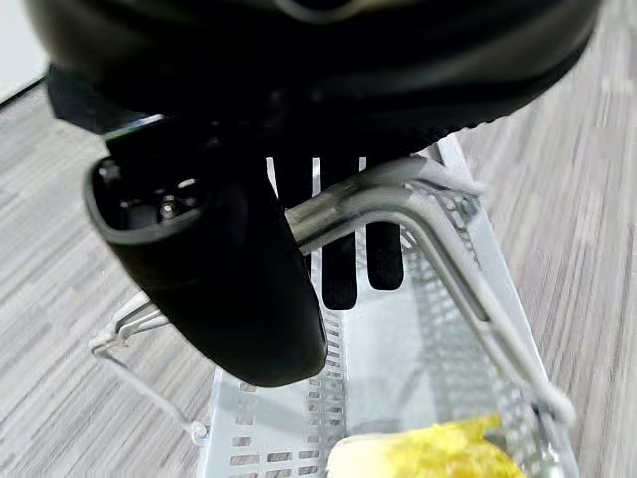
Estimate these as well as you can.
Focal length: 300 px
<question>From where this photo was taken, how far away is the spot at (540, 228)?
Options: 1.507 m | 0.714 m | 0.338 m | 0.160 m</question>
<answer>0.714 m</answer>
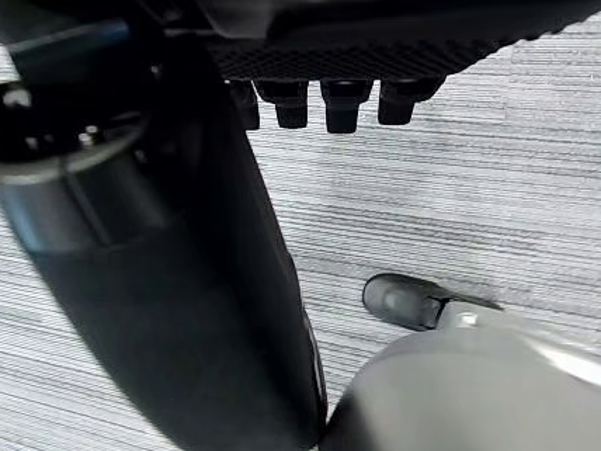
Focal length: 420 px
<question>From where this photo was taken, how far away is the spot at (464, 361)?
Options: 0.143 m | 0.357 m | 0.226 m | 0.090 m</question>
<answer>0.143 m</answer>
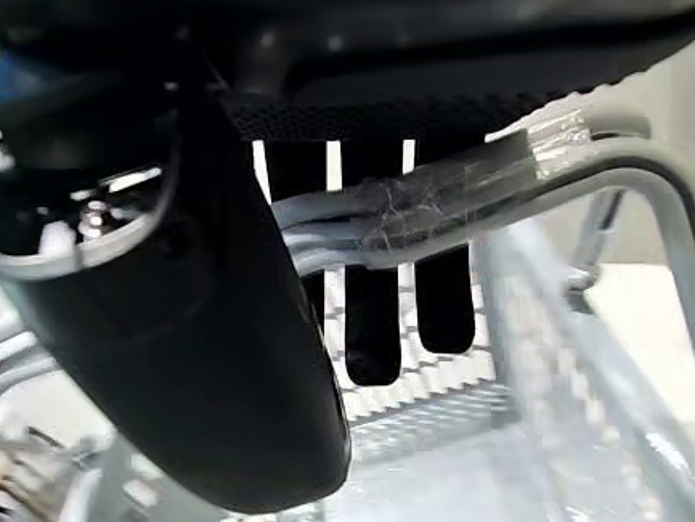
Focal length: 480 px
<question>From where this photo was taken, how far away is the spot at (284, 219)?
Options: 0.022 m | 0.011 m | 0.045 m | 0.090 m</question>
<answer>0.090 m</answer>
